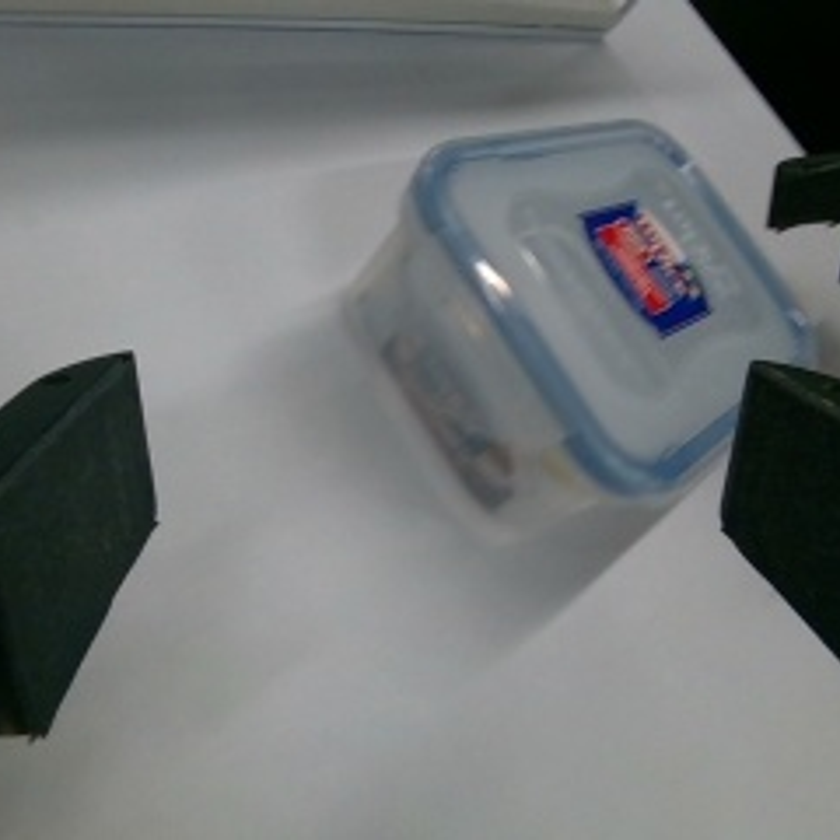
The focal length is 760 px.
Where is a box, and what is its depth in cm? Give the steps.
Location: (600, 299)
Endpoints: (435, 148), (687, 484)
Span in the image = √((687 − 435)² + (484 − 148)²) = 420 px
Real span ≈ 9.1 cm
Depth = focal length × real span ÷ span in the image = 760 × 9.1 ÷ 420 = 16.5 cm
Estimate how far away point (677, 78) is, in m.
0.41
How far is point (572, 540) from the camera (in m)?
0.21
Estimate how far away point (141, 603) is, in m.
0.14
